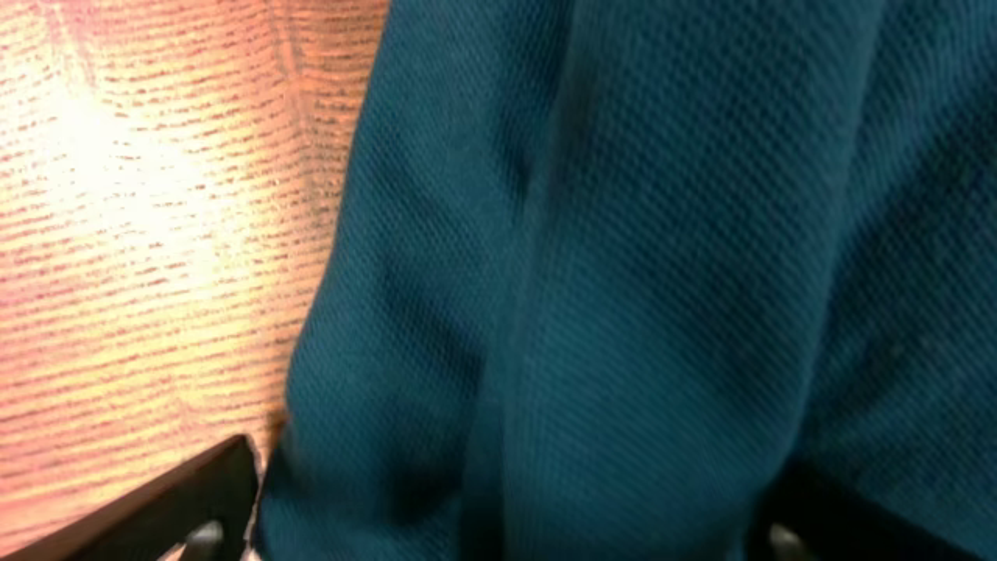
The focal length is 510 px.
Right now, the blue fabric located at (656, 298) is 4.6 centimetres from the gripper tips.
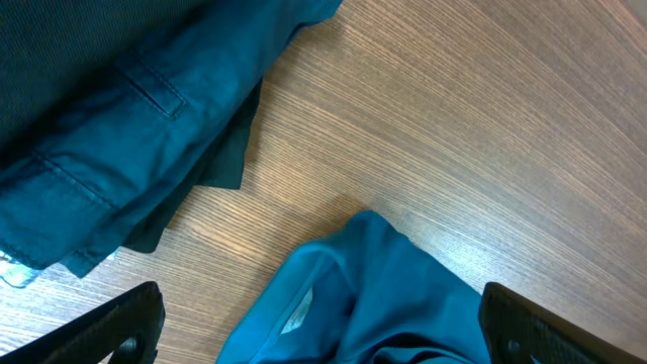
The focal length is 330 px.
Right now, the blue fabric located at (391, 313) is 15.7 centimetres from the gripper tips.
